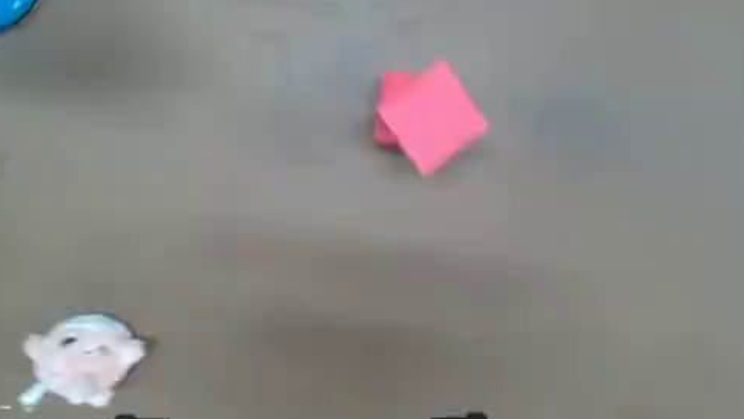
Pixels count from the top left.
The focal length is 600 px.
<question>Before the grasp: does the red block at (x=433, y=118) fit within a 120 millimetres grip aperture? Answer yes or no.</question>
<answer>Yes.</answer>
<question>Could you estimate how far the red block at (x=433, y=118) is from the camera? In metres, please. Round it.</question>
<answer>I'd estimate 0.44 metres.</answer>
